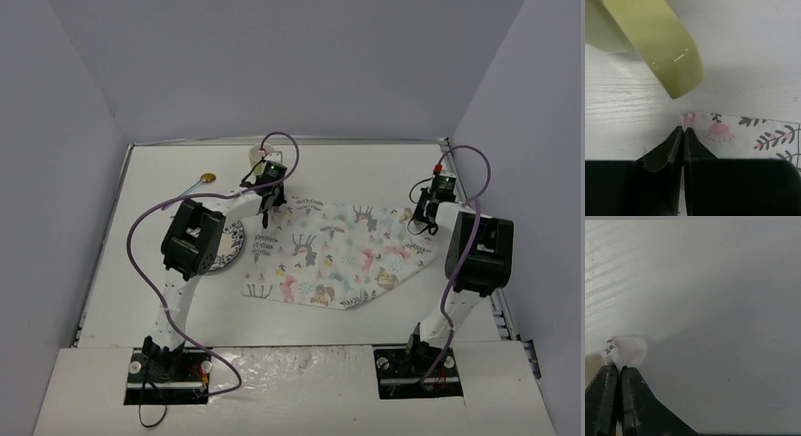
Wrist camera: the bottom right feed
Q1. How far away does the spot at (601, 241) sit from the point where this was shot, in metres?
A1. 0.140 m

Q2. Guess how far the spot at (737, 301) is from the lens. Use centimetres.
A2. 14.8 cm

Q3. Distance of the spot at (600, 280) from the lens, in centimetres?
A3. 14.2 cm

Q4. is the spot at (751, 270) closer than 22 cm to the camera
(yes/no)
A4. yes

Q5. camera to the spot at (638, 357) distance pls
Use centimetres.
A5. 14.8 cm

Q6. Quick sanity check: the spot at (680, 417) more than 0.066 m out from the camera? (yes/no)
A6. yes

